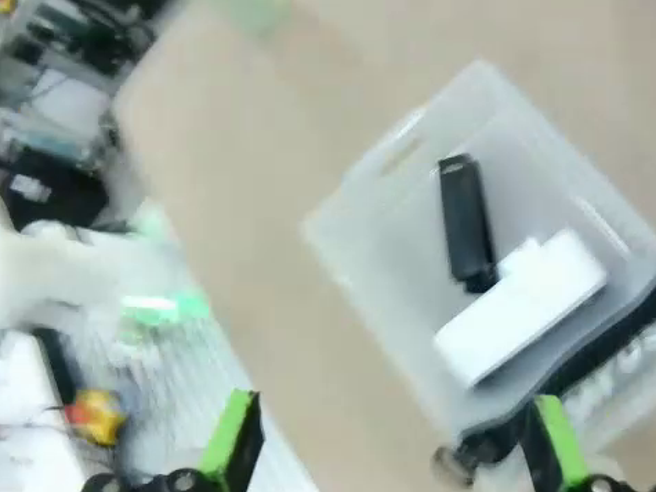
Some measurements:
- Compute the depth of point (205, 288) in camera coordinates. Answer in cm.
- 67.4 centimetres
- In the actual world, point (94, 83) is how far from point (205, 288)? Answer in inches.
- 69.1 inches
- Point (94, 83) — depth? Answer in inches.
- 78.4 inches
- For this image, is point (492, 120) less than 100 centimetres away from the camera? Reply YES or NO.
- YES
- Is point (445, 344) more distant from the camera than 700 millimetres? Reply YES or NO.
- NO
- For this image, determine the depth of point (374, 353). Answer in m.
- 0.494 metres
